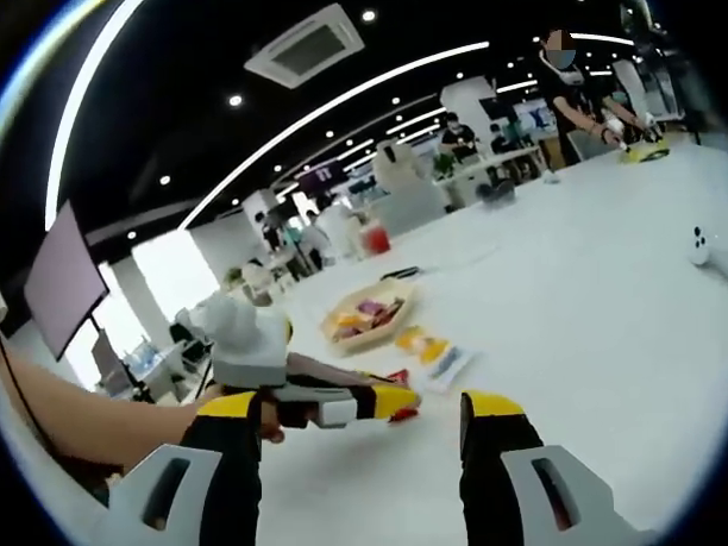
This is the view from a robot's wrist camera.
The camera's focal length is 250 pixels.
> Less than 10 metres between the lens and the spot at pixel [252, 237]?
yes
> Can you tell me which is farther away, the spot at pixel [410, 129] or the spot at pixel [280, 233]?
the spot at pixel [410, 129]
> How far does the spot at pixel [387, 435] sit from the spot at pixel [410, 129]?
6.03 metres
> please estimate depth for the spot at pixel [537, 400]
0.18 metres
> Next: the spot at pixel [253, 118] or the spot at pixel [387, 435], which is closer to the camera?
the spot at pixel [387, 435]
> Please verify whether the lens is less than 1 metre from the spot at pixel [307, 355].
yes
